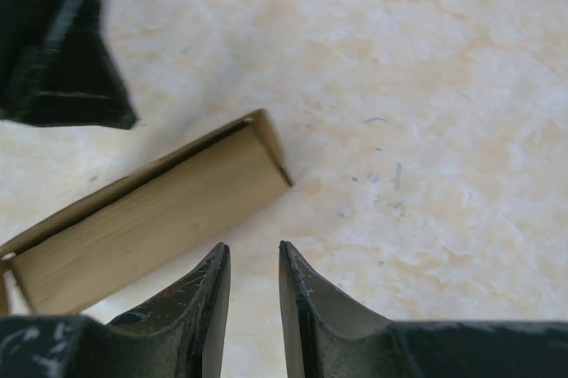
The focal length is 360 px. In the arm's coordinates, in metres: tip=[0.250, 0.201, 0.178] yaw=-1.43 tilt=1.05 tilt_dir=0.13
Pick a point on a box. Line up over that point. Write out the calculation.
Box: pixel (129, 228)
Spot straight below the gripper: (256, 257)
Offset right in the image ≈ -0.079 m
Offset up in the image ≈ 0.016 m
Image right, in the arm's axes = (cos(yaw), sin(yaw)) = (cos(-1.43), sin(-1.43)) = (0.140, -0.990)
Image up, in the arm's axes = (-sin(yaw), cos(yaw)) = (0.990, 0.140)
Move = offset right * image right + offset up * image up = -0.079 * (0.140, -0.990) + 0.016 * (0.990, 0.140) = (0.005, 0.080) m
Goal = tip + move = (0.250, 0.201) + (0.005, 0.080) = (0.255, 0.281) m
Distance to move = sqrt(0.005^2 + 0.080^2) = 0.080 m
Lined up before the move (within 0.02 m)? 0.080 >= 0.02, so no
